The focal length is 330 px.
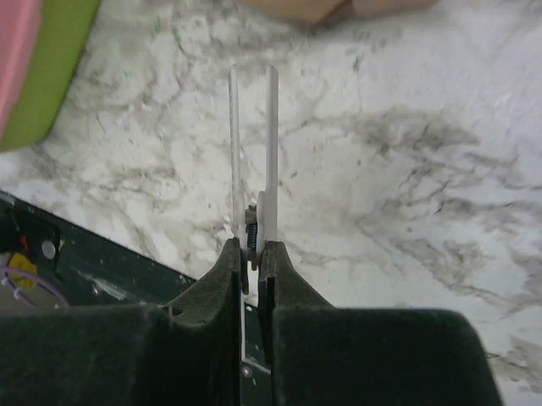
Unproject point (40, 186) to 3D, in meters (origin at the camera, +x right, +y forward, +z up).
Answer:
(-0.334, 0.474, 0.026)

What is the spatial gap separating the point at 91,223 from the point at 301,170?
304 mm

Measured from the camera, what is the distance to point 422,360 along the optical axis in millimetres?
31

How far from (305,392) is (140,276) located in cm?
43.1

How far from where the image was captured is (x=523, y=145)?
0.231 m

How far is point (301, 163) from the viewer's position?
303 millimetres

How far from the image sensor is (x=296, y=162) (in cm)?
30.4

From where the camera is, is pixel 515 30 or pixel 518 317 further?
pixel 518 317

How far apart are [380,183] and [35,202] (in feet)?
1.601

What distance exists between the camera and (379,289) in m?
0.293

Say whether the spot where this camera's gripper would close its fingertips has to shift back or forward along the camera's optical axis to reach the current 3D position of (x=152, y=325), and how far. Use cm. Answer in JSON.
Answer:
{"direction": "back", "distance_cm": 11.6}

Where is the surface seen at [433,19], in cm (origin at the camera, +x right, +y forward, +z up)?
(11.7, 24.0, 13.6)

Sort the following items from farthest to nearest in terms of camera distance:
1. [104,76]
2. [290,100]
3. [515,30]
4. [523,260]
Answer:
[104,76] → [290,100] → [523,260] → [515,30]

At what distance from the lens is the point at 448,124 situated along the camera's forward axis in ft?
0.815

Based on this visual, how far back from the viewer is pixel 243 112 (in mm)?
317

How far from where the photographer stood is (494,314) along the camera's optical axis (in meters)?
0.258

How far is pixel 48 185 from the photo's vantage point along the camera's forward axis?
465 mm

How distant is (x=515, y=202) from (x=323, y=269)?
161 millimetres

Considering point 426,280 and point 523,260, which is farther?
point 426,280

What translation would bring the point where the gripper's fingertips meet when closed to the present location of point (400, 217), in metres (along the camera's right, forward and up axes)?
(0.113, 0.126, 0.007)

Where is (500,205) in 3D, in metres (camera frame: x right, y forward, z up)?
(0.168, 0.244, 0.000)

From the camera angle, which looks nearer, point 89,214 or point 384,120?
point 384,120

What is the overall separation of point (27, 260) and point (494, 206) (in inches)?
23.97

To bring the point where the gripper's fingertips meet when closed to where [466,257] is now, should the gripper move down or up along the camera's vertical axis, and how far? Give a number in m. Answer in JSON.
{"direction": "down", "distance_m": 0.023}

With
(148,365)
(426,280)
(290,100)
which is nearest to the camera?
(148,365)

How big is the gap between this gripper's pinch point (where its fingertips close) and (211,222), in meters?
0.216

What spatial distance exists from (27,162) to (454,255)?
21.74 inches
